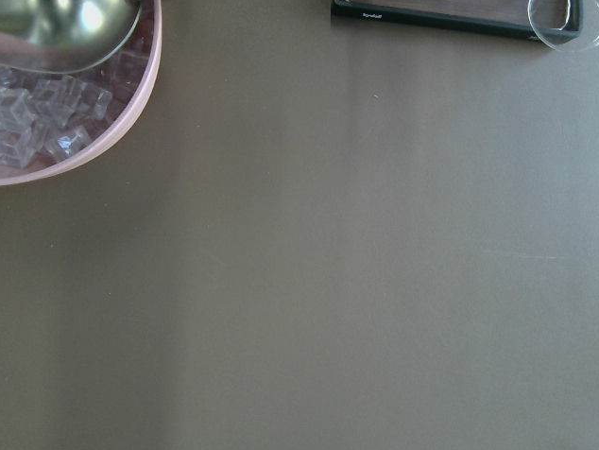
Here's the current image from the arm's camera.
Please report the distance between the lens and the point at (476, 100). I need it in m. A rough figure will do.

0.38 meters.

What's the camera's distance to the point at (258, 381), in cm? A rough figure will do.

36 centimeters.

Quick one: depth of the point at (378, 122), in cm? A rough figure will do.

37 centimeters.

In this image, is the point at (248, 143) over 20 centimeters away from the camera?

Yep.

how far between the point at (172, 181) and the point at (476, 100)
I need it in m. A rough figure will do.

0.27 meters.

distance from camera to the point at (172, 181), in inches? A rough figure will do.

14 inches.

